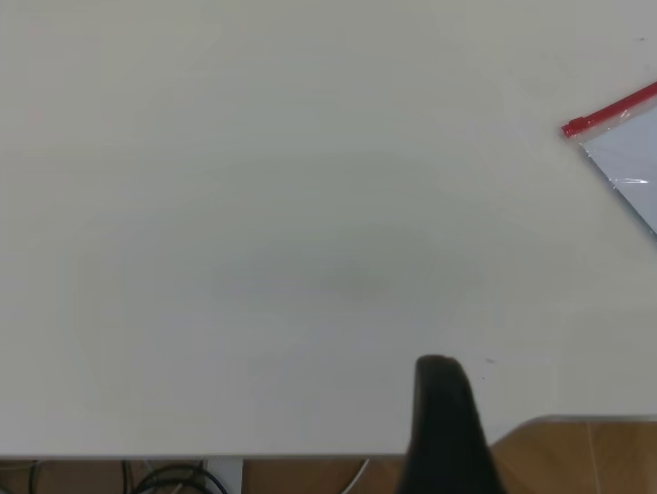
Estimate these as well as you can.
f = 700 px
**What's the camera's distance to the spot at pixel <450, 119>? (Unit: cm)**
55.3 centimeters.

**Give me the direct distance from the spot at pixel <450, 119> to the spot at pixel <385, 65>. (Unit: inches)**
2.9 inches.

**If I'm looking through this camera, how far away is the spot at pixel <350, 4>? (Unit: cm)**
60.5 centimeters.

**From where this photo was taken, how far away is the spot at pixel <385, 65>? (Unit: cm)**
57.6 centimeters.

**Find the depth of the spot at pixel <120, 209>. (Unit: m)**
0.523 meters.

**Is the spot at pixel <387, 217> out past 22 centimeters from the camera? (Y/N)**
Y.

